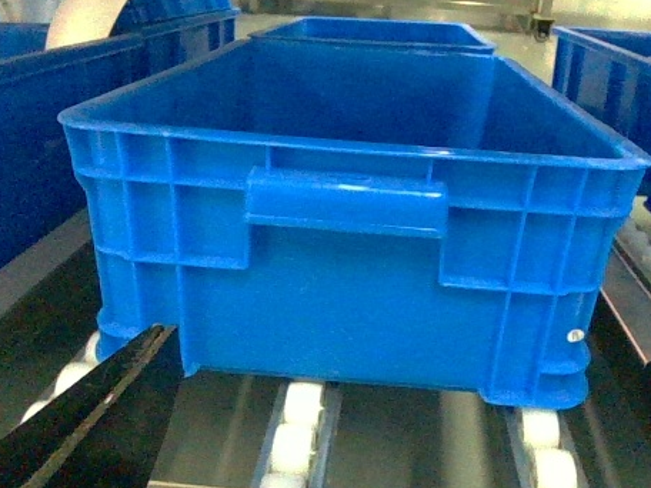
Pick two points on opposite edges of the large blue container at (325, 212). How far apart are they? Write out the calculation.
Actual size ≈ 29.6 cm
Edge pixels: (85, 189), (612, 240)
Apparent size = √((612 − 85)² + (240 − 189)²) = 529 px
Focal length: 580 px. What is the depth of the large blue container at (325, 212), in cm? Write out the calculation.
Distance = focal length × actual size ÷ apparent size = 580 × 29.6 ÷ 529 = 32.5 cm
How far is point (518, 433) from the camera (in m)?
0.358
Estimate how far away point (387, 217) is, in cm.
29.6
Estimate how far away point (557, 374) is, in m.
0.344
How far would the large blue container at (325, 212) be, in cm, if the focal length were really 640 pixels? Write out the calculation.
Distance = focal length × actual size ÷ apparent size = 640 × 29.6 ÷ 529 = 35.8 cm
